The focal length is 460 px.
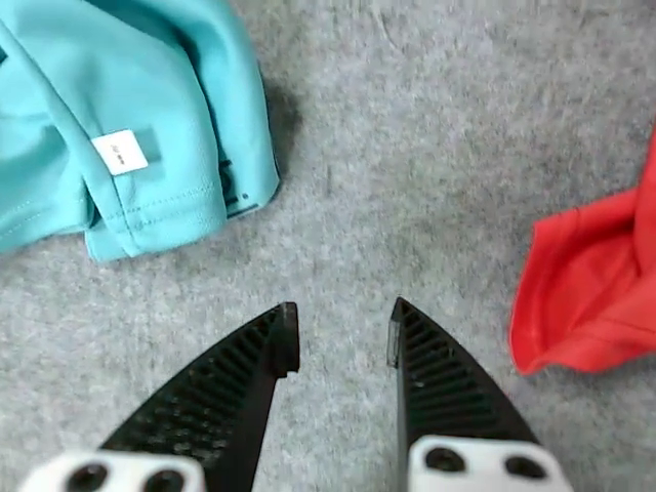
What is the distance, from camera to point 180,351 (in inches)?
8.51

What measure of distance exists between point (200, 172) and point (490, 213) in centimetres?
12.4

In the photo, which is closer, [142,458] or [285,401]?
[142,458]

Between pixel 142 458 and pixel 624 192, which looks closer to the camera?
pixel 142 458

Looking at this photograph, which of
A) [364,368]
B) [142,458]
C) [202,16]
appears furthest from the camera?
[364,368]

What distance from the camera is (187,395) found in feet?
0.308

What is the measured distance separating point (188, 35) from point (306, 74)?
2.30 inches

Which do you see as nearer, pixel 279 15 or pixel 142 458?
pixel 142 458

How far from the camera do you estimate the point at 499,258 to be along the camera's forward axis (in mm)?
203

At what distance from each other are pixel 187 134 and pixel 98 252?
0.075 m

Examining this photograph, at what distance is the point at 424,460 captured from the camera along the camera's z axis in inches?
2.96

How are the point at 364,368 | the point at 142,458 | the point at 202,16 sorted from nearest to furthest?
the point at 142,458 < the point at 202,16 < the point at 364,368

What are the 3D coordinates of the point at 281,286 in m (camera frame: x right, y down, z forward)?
(-0.015, 0.021, 0.212)

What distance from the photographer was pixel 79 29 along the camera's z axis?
158 millimetres

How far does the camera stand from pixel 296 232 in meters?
0.211

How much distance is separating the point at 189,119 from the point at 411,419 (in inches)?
5.42

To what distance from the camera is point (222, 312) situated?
0.703 ft

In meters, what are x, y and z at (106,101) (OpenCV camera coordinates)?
(-0.075, -0.049, 0.168)

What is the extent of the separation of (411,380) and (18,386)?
21.1 cm

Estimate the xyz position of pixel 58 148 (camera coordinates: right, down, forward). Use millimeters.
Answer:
(-104, -37, 191)

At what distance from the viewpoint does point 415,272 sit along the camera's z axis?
0.206m

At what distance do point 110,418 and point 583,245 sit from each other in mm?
226

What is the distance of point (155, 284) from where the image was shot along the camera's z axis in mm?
218
